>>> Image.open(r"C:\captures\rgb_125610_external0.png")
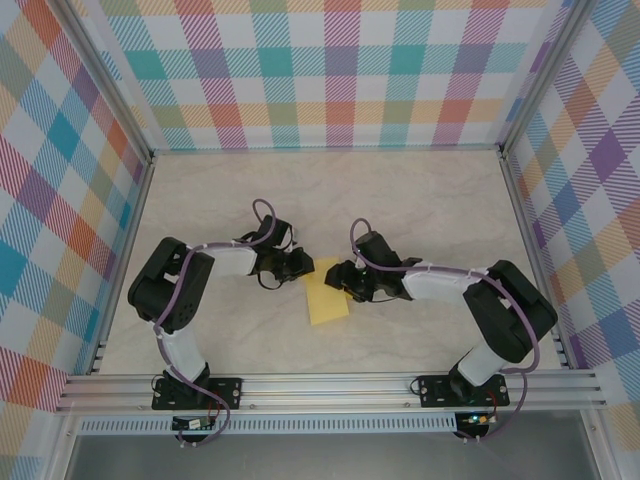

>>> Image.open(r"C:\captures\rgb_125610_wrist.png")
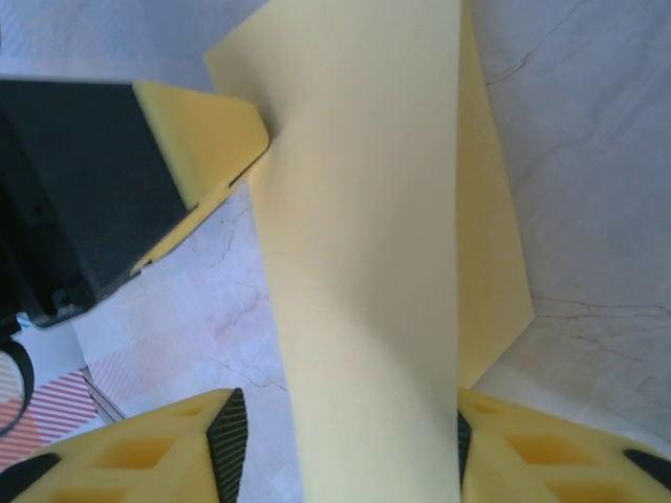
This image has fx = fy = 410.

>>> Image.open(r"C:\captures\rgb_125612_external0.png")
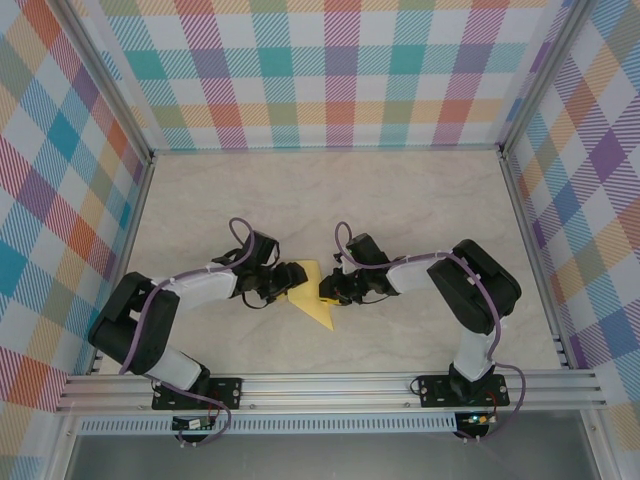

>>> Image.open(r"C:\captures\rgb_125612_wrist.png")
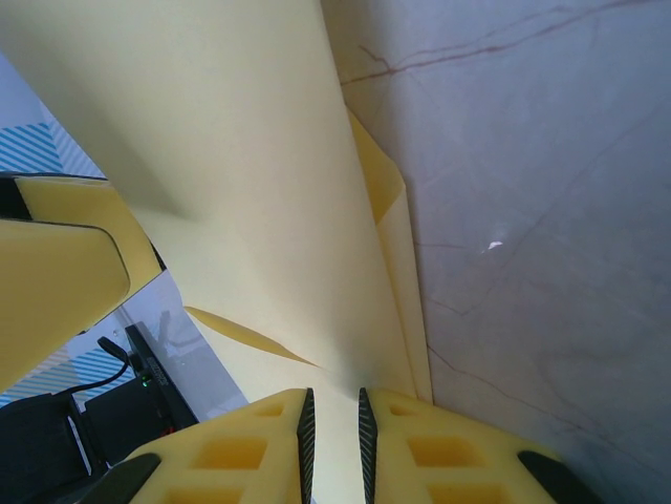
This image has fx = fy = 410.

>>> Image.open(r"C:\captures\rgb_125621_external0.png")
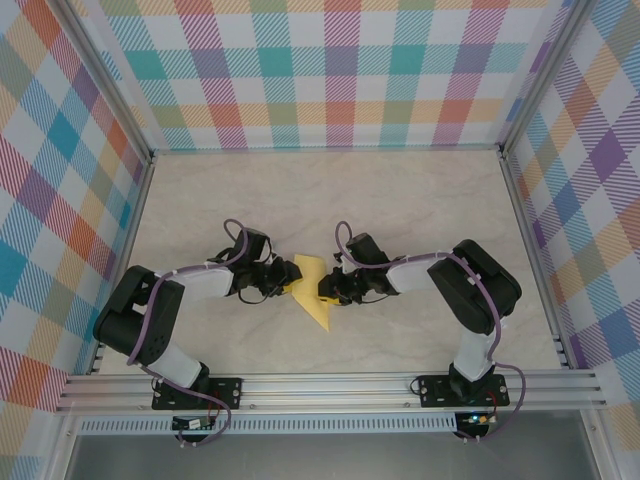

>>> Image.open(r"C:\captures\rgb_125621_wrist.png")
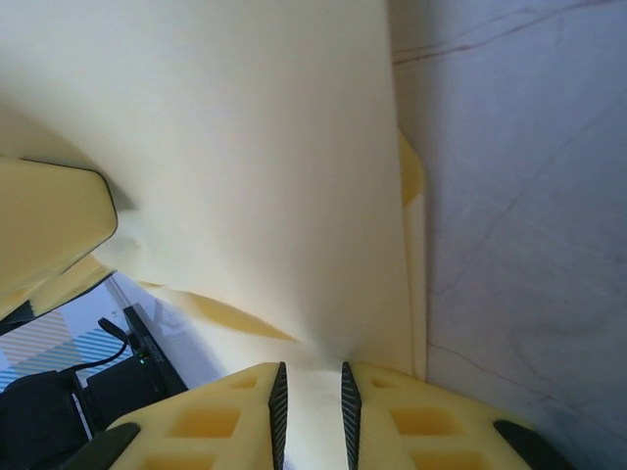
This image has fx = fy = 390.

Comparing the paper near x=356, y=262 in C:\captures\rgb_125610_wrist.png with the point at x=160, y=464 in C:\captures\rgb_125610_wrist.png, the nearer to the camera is the point at x=160, y=464 in C:\captures\rgb_125610_wrist.png.
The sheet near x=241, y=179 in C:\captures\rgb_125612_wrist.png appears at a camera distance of 8 centimetres.
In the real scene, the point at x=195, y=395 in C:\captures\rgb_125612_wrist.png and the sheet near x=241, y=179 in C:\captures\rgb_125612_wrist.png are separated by 26 centimetres, point to point.
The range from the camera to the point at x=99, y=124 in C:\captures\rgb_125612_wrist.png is 11 centimetres.
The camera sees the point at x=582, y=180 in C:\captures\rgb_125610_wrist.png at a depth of 8 centimetres.
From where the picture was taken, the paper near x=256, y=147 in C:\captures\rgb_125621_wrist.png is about 8 centimetres away.
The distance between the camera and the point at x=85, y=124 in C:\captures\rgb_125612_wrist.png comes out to 11 centimetres.
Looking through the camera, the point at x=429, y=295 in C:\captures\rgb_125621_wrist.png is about 7 centimetres away.
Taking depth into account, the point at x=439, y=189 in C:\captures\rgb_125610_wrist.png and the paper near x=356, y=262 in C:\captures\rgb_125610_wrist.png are 4 centimetres apart.
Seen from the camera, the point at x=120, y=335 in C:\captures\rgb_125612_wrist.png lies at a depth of 50 centimetres.
